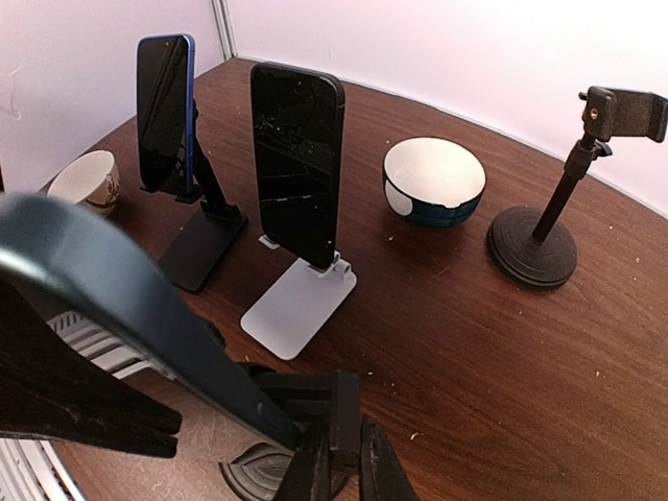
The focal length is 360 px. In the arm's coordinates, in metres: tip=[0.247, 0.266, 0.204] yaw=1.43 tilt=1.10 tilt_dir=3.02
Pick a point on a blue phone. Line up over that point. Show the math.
Blue phone: at (165, 115)
Going straight down, the gripper lands at: (344, 437)
Gap right in the picture ≈ -0.154 m
Gap up in the picture ≈ 0.246 m
Picture right, in the arm's axes = (cos(yaw), sin(yaw)) = (cos(1.43), sin(1.43)) = (0.140, 0.990)
Picture up, in the arm's axes = (-sin(yaw), cos(yaw)) = (-0.990, 0.140)
Move = gap right × picture right + gap up × picture up = -0.154 × (0.140, 0.990) + 0.246 × (-0.990, 0.140) = (-0.265, -0.118) m
New position = tip + move = (0.247, 0.266) + (-0.265, -0.118) = (-0.018, 0.148) m
Length of the move = √((-0.265)² + (-0.118)²) = 0.290 m
Lined up to begin with (within 0.02 m)? 0.290 ≥ 0.02, so no
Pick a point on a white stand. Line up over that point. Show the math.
White stand: at (297, 308)
Going straight down, the gripper lands at: (344, 437)
Gap right in the picture ≈ -0.050 m
Gap up in the picture ≈ 0.149 m
Picture right, in the arm's axes = (cos(yaw), sin(yaw)) = (cos(1.43), sin(1.43)) = (0.140, 0.990)
Picture up, in the arm's axes = (-sin(yaw), cos(yaw)) = (-0.990, 0.140)
Move = gap right × picture right + gap up × picture up = -0.050 × (0.140, 0.990) + 0.149 × (-0.990, 0.140) = (-0.155, -0.029) m
New position = tip + move = (0.247, 0.266) + (-0.155, -0.029) = (0.092, 0.237) m
Length of the move = √((-0.155)² + (-0.029)²) = 0.158 m
Lined up to begin with (within 0.02 m)? 0.158 ≥ 0.02, so no
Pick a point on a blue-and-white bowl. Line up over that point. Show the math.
Blue-and-white bowl: at (433, 183)
Going straight down, the gripper lands at: (344, 437)
Gap right in the picture ≈ 0.102 m
Gap up in the picture ≈ 0.298 m
Picture right, in the arm's axes = (cos(yaw), sin(yaw)) = (cos(1.43), sin(1.43)) = (0.140, 0.990)
Picture up, in the arm's axes = (-sin(yaw), cos(yaw)) = (-0.990, 0.140)
Move = gap right × picture right + gap up × picture up = 0.102 × (0.140, 0.990) + 0.298 × (-0.990, 0.140) = (-0.281, 0.143) m
New position = tip + move = (0.247, 0.266) + (-0.281, 0.143) = (-0.034, 0.409) m
Length of the move = √((-0.281)² + 0.143²) = 0.315 m
Lined up to begin with (within 0.02 m)? 0.315 ≥ 0.02, so no
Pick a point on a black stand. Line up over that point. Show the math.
Black stand: at (204, 245)
Going straight down, the gripper lands at: (344, 437)
Gap right in the picture ≈ -0.164 m
Gap up in the picture ≈ 0.228 m
Picture right, in the arm's axes = (cos(yaw), sin(yaw)) = (cos(1.43), sin(1.43)) = (0.140, 0.990)
Picture up, in the arm's axes = (-sin(yaw), cos(yaw)) = (-0.990, 0.140)
Move = gap right × picture right + gap up × picture up = -0.164 × (0.140, 0.990) + 0.228 × (-0.990, 0.140) = (-0.249, -0.130) m
New position = tip + move = (0.247, 0.266) + (-0.249, -0.130) = (-0.002, 0.136) m
Length of the move = √((-0.249)² + (-0.130)²) = 0.281 m
Lined up to begin with (within 0.02 m)? 0.281 ≥ 0.02, so no
